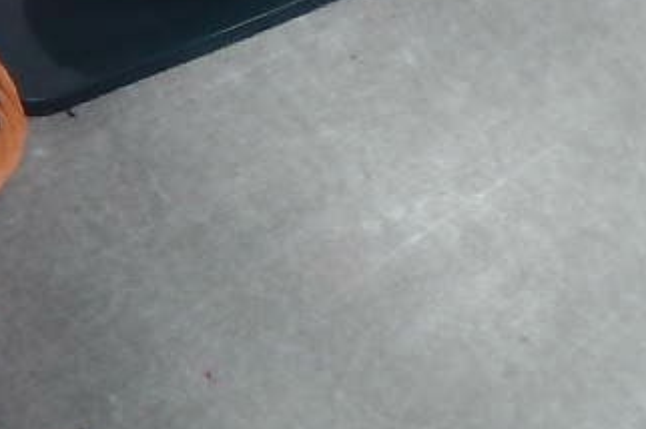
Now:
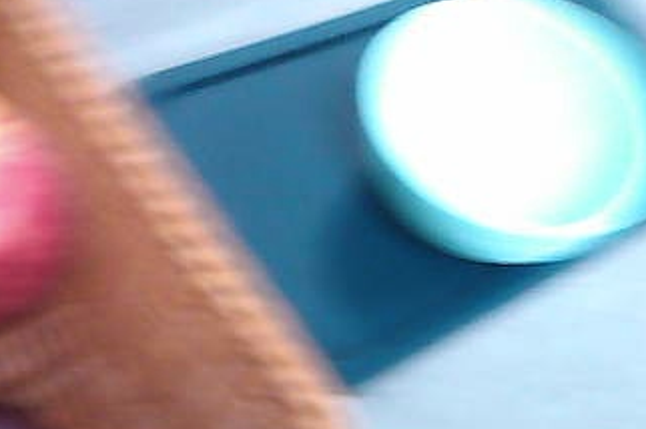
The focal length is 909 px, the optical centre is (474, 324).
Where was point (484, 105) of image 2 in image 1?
out of view
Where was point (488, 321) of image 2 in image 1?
[217, 54]
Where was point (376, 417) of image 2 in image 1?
[87, 138]
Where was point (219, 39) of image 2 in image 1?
out of view
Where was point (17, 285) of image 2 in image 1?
out of view
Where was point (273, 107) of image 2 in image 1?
out of view
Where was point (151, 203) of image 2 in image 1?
out of view
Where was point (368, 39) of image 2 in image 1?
out of view
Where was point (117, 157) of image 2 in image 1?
out of view
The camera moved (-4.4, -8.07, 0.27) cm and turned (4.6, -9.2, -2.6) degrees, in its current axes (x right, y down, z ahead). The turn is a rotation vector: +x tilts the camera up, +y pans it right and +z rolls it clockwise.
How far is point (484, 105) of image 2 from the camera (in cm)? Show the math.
Match in image 1: out of view, so can't triangulate
Estimated depth ≈ 41.8 cm
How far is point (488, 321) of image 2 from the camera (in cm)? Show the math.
Match in image 1: (217, 54)
Lens distortion: small
Corrected for the turn = (217, 54) rotated by (-4.6, 9.2, 2.6) degrees = (383, 131)
Parallax in y = 131 − 321 = -190 px
Pixels from centre = 131 − 324 = -193 px
Depth = (focal length × move down − pixels from centre × move ahead) ÷ parallax = (909 × (-8.07) − (-193) × 0.27) ÷ (-190) = (-7335.63 − (-52.11)) ÷ (-190) = -7283.52 ÷ (-190) = 38.3 cm
